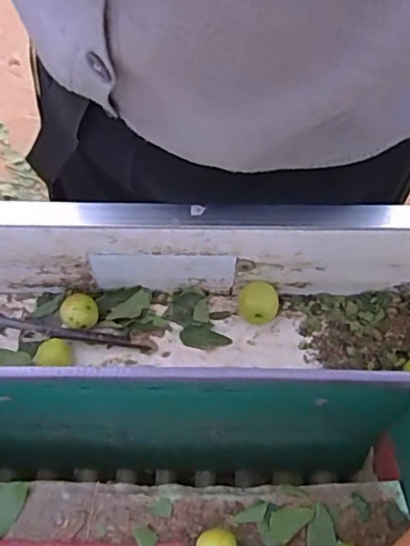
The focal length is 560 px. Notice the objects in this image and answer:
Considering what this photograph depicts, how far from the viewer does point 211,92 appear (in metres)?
0.24

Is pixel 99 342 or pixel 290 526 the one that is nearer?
pixel 290 526

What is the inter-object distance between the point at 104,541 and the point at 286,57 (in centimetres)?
35.0

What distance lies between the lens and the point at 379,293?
493 mm

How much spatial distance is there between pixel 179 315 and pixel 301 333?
0.11m

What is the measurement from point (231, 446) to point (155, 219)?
8.75 inches

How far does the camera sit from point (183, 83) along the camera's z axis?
0.24m

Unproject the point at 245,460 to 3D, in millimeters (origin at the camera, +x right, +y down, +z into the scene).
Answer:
(39, 180, 514)

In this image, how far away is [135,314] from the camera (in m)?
0.49

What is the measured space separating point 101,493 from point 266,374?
16.4 cm

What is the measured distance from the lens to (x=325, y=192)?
41.6 centimetres

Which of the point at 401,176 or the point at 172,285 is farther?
the point at 172,285

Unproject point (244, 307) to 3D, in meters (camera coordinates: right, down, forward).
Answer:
(0.033, 0.030, 0.470)

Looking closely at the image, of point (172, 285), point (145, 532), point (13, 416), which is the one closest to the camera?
point (145, 532)

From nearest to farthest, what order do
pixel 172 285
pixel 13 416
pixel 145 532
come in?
pixel 145 532 < pixel 13 416 < pixel 172 285

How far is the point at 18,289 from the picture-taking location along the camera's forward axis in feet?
1.63

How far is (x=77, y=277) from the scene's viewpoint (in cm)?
47.9

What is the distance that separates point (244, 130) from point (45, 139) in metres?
0.28

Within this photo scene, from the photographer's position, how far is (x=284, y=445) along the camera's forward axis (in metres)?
0.49

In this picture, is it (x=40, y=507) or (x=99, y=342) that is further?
(x=99, y=342)

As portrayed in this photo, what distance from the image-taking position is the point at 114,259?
0.45 m

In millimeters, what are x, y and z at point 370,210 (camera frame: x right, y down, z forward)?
(121, -44, 417)

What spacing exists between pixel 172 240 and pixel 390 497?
259mm
